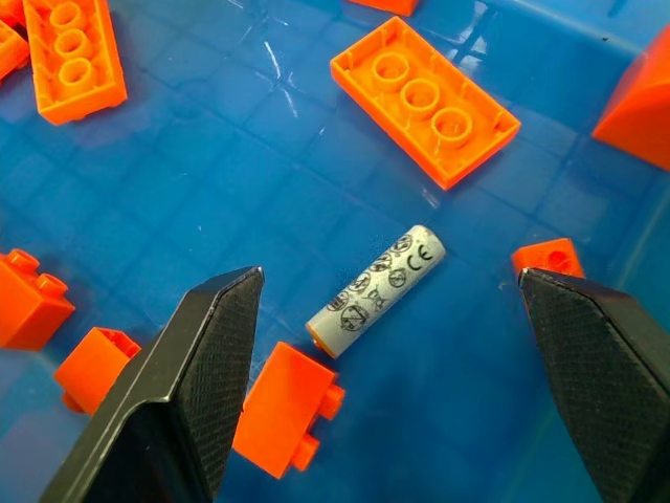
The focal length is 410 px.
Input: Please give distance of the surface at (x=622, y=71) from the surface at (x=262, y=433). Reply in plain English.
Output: The vector from the surface at (x=622, y=71) to the surface at (x=262, y=433) has a length of 17.0 cm.
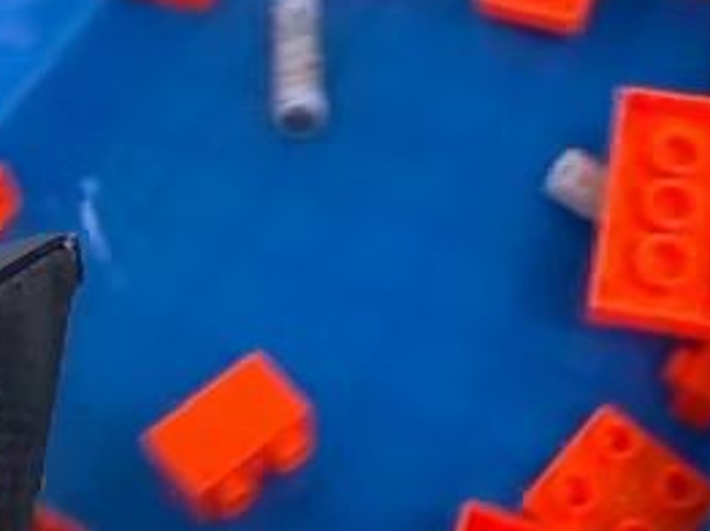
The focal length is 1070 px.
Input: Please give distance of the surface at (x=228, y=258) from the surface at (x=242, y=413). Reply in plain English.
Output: The vector from the surface at (x=228, y=258) to the surface at (x=242, y=413) has a length of 5.4 cm.
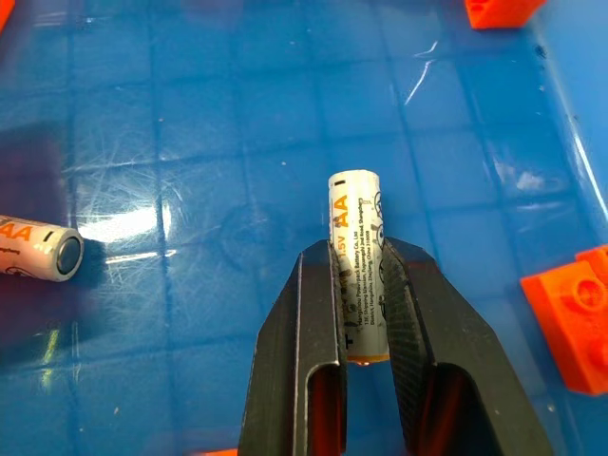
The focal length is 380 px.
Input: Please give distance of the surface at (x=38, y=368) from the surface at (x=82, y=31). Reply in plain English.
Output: The vector from the surface at (x=38, y=368) to the surface at (x=82, y=31) has a length of 12.6 cm.
